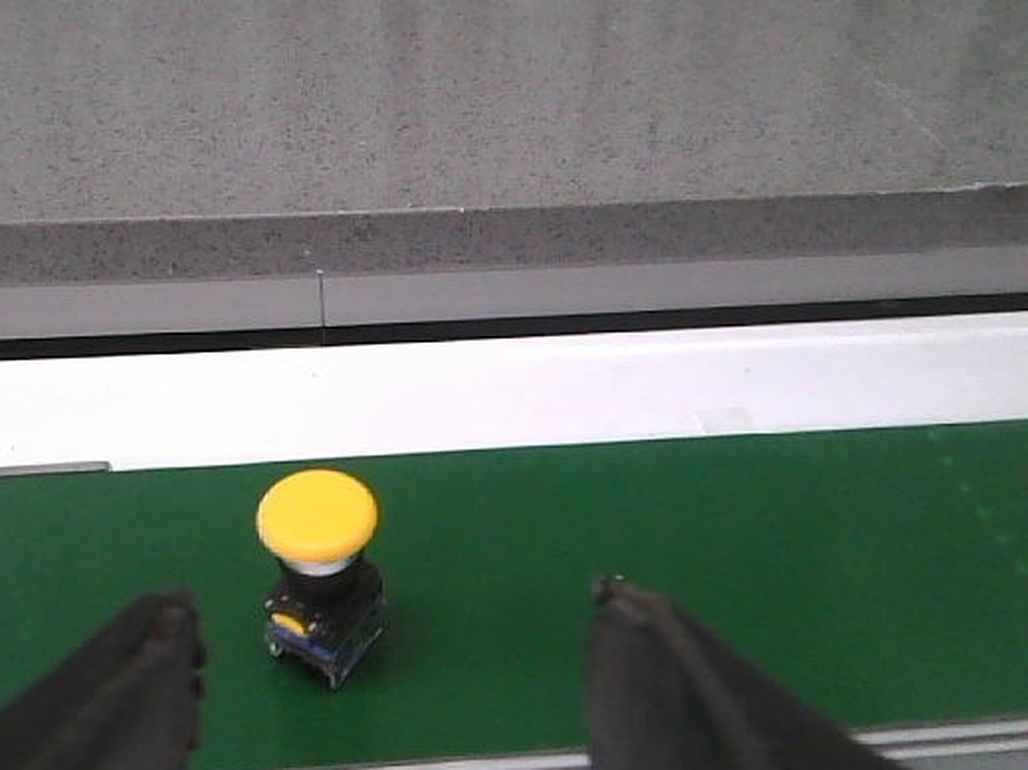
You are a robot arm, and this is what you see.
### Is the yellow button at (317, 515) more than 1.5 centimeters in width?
yes

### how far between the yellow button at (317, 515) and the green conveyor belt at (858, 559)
about 22.4 centimeters

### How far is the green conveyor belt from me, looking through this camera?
about 38.9 centimeters

